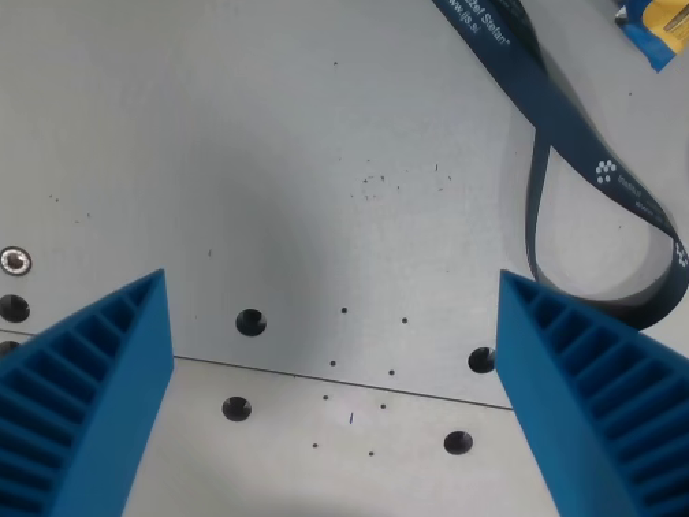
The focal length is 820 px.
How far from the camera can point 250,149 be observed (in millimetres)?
441

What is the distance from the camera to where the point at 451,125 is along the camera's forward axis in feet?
1.437

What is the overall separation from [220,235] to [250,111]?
7.3 centimetres

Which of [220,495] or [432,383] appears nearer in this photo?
[432,383]

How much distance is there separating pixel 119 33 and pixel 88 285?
5.64 inches

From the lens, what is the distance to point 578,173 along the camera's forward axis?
1.475ft

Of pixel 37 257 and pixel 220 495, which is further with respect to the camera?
pixel 220 495

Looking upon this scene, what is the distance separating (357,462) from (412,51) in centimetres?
26.0

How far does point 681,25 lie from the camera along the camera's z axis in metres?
0.397

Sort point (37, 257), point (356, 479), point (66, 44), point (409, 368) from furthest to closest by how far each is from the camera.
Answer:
point (356, 479) → point (409, 368) → point (37, 257) → point (66, 44)

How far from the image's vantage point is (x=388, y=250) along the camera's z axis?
0.467m

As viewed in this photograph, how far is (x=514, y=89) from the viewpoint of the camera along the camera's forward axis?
1.380 feet

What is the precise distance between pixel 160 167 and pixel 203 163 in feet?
0.075

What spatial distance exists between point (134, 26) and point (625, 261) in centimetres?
29.4

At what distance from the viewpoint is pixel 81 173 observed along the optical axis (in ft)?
1.461

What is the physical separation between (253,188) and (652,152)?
0.215 metres

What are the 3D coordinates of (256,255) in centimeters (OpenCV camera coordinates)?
(-5.0, -0.2, 46.7)

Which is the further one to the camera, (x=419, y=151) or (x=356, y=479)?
(x=356, y=479)

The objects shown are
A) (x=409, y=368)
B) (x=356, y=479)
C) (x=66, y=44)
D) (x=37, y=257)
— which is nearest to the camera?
(x=66, y=44)

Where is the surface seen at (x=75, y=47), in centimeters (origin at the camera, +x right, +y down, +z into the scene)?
(-13.4, -10.6, 41.8)

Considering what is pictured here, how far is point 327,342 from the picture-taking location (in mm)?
491

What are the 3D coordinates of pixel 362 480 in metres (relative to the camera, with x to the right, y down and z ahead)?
(0.012, 0.144, 0.533)

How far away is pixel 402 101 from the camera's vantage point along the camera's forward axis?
1.419 feet
